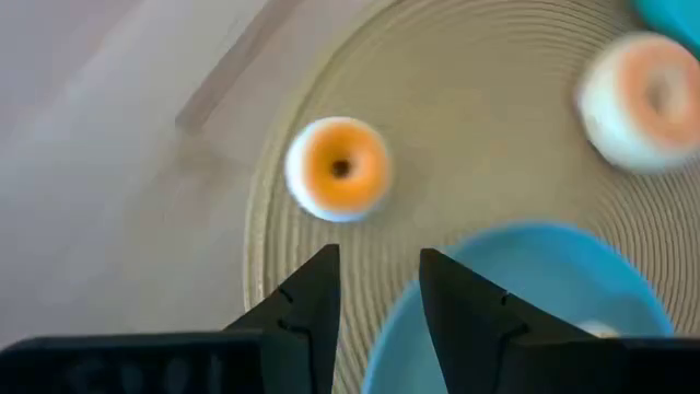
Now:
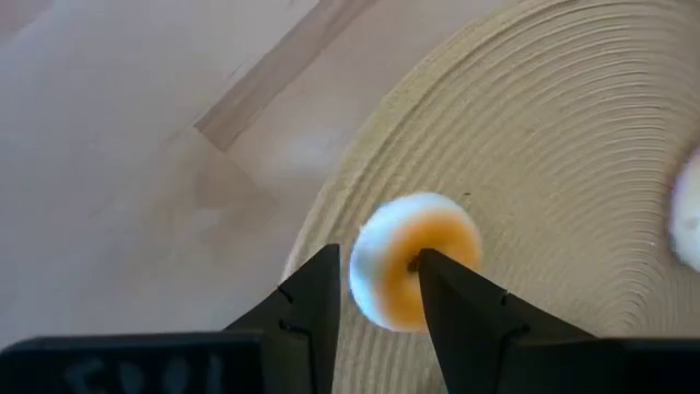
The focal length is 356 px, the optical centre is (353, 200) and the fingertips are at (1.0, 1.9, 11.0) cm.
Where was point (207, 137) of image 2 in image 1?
[182, 129]
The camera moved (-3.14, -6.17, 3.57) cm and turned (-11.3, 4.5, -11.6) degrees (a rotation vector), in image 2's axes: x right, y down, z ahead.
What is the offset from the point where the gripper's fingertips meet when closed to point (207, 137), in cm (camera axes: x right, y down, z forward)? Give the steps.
In image 1: (182, 129)
Lens distortion: small
With the camera's turn undone = (182, 129) rotated by (11.3, -4.5, 11.6) degrees = (160, 6)
Shift in y = 6 - 137 = -131 px
Pixels from centre = 6 - 200 = -194 px
Depth = (focal length * move down - pixels from centre * move ahead) / shift = (356 * (-6.17) - (-194) * 3.57) / (-131) = (-2196.52 - (-692.58)) / (-131) = -1503.94 / (-131) = 11.5 cm
Right of the camera = (x - centre x) * depth / focal length = (207 - 353) * 11.5 / 356 = -4.7 cm
Down from the camera = (y - centre y) * depth / focal length = (137 - 200) * 11.5 / 356 = -2.0 cm
From the fingertips = (right, down, depth) - fingertips = (-4.7, -2.0, 11.5) - (1.0, 1.9, 11.0) = (-5.7, -3.9, 0.5) cm
Is that point where the fingertips would close? no
